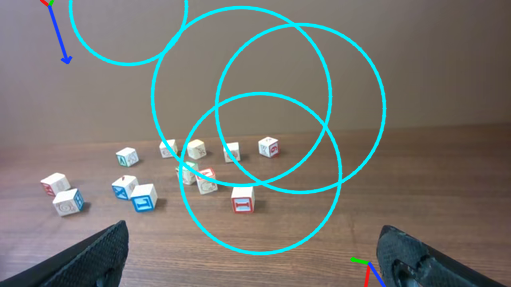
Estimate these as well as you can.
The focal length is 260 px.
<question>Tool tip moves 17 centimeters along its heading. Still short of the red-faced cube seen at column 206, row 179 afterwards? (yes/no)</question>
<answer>Yes.</answer>
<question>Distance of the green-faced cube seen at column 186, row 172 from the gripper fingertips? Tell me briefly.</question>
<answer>It measures 38.3 centimeters.</answer>
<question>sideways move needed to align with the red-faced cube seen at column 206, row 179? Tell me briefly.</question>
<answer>From here, 7.9 centimeters left.</answer>
